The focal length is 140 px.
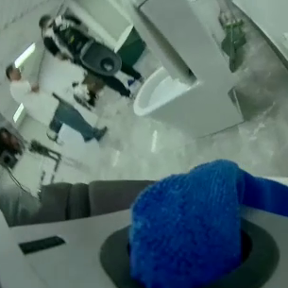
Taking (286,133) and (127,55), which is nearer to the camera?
(286,133)

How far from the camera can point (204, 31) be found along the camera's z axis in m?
0.296

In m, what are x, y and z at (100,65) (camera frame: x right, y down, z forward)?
(-0.492, -0.794, 1.412)

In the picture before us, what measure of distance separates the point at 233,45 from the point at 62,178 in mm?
4060

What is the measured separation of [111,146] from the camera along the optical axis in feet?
6.617

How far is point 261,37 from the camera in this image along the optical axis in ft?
2.251

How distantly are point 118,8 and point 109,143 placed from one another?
3.661m

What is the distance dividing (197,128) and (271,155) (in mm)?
423

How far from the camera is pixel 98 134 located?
8.643 ft

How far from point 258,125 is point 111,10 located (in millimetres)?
4600

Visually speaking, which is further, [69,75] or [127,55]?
[69,75]

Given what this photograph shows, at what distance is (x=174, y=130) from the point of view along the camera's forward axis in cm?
110.9

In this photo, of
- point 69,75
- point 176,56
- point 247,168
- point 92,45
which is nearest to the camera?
point 176,56

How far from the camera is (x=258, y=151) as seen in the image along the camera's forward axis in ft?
1.758

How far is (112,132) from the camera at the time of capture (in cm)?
221.0

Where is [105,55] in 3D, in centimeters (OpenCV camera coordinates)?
(-44.9, -89.6, 137.0)

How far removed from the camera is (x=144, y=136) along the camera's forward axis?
144.5 centimetres
